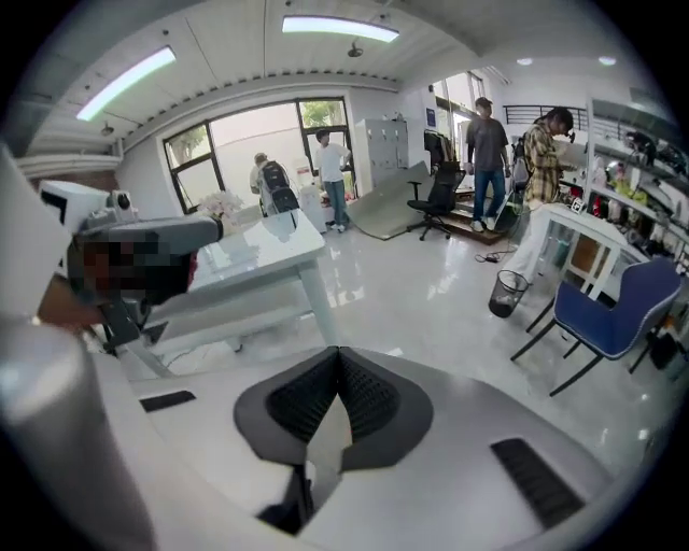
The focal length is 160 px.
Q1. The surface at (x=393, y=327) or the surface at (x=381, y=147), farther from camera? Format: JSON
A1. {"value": "surface at (x=381, y=147)"}

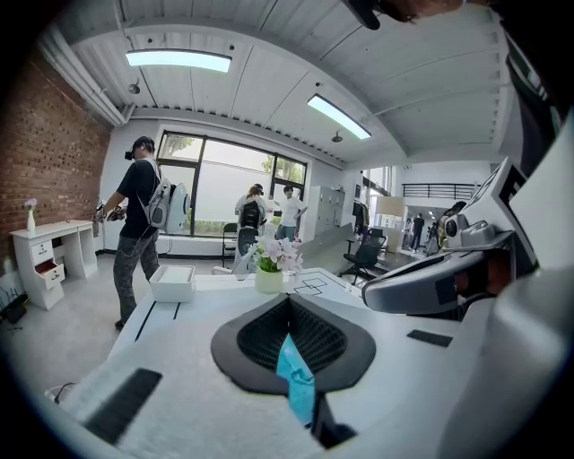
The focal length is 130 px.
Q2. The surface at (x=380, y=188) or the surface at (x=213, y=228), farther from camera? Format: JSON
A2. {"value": "surface at (x=380, y=188)"}

